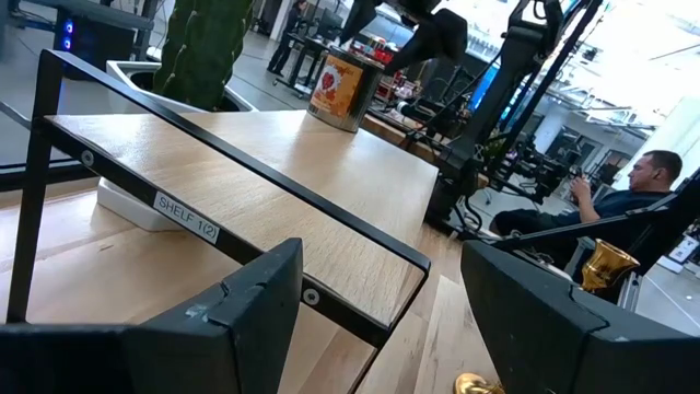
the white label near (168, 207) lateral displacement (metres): 0.10 to the left
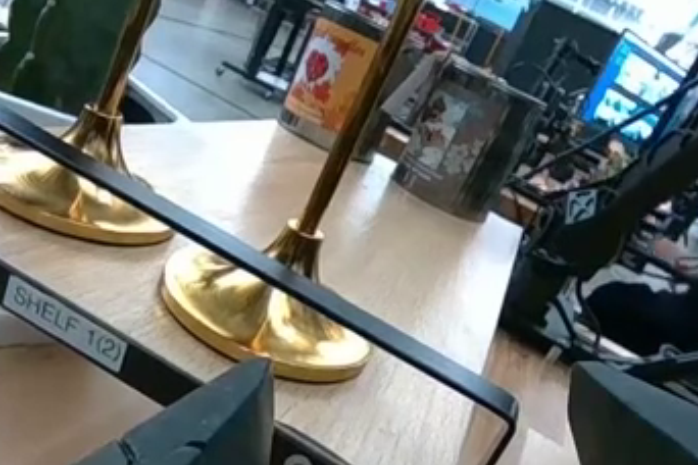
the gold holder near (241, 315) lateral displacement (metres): 0.04 to the left
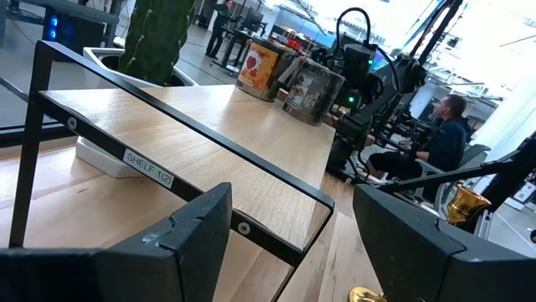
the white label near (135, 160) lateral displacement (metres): 0.09 to the left
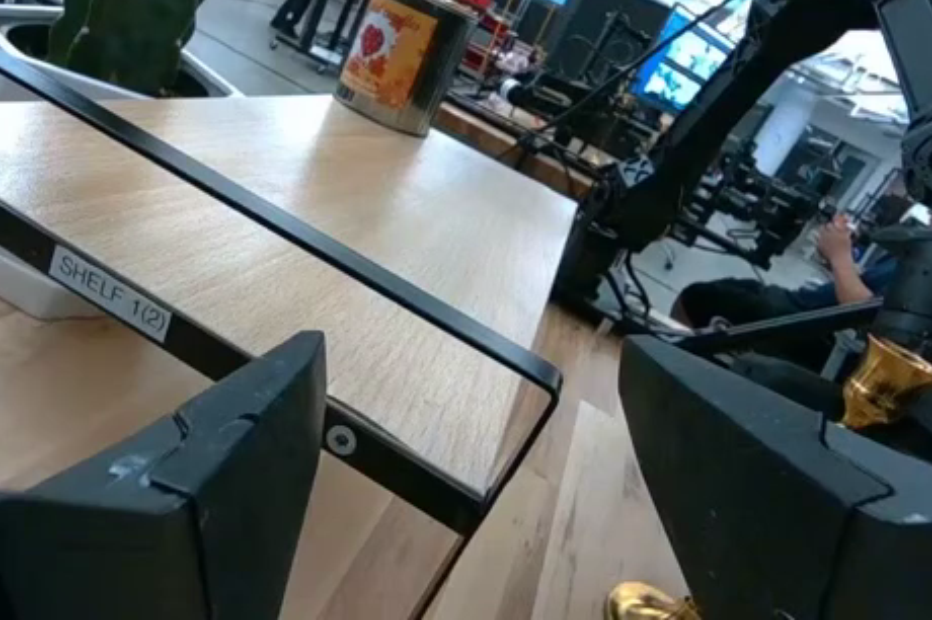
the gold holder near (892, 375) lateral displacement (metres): 0.25 to the right
